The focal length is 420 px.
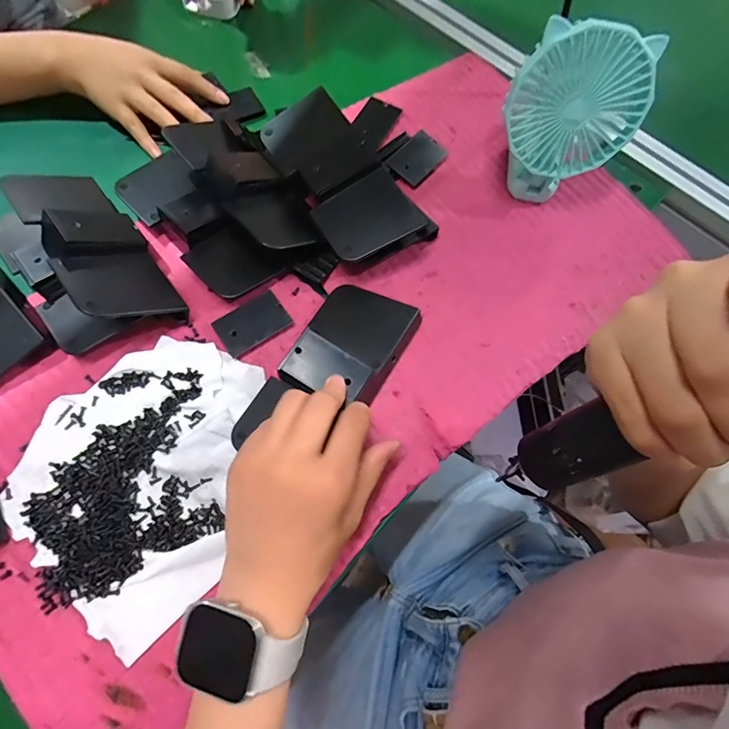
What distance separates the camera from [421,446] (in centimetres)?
31.2

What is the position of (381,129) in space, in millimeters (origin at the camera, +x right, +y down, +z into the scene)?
(17, -233, 420)

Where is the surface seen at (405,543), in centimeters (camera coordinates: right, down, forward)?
(4.9, 21.8, 51.1)

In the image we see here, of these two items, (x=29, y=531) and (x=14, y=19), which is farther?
(x=14, y=19)

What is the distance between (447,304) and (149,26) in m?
0.467

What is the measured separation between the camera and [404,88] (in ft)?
1.426

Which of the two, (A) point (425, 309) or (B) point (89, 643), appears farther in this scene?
(A) point (425, 309)

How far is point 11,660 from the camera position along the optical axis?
0.825ft

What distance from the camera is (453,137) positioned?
425mm

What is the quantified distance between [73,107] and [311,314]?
333 millimetres

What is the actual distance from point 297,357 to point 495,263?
19.6cm

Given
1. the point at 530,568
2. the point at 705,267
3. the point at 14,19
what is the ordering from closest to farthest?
1. the point at 705,267
2. the point at 530,568
3. the point at 14,19

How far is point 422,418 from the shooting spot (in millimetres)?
317

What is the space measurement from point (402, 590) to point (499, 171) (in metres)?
0.440

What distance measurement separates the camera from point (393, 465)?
0.308 meters

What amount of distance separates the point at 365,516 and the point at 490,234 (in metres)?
0.264

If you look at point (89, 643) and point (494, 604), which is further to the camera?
point (494, 604)

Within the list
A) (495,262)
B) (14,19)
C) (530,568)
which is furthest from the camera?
(14,19)

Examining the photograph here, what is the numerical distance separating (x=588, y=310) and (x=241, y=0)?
1.630 ft

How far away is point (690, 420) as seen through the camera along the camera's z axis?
0.159 meters

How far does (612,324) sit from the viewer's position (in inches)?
7.29

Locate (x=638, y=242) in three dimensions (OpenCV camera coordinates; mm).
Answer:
(245, -109, 383)

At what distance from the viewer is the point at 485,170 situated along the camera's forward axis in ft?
1.361
